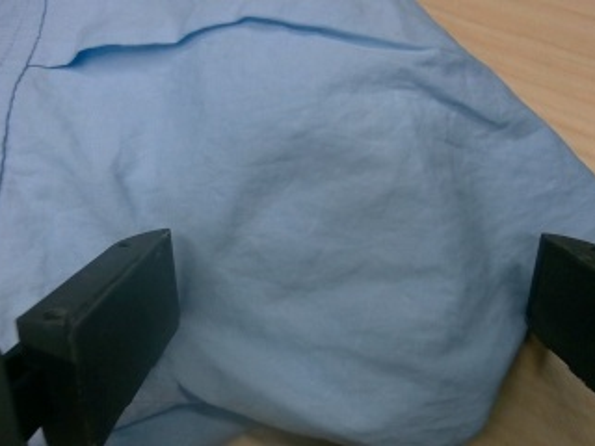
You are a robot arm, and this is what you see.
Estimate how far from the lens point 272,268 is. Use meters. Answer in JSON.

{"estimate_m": 0.10}

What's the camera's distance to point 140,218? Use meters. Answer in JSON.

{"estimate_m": 0.12}

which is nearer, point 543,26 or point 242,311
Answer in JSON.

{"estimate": "point 242,311"}

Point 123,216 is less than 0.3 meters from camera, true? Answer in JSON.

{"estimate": true}

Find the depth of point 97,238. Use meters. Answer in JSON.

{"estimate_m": 0.12}

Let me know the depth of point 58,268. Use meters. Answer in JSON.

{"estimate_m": 0.11}

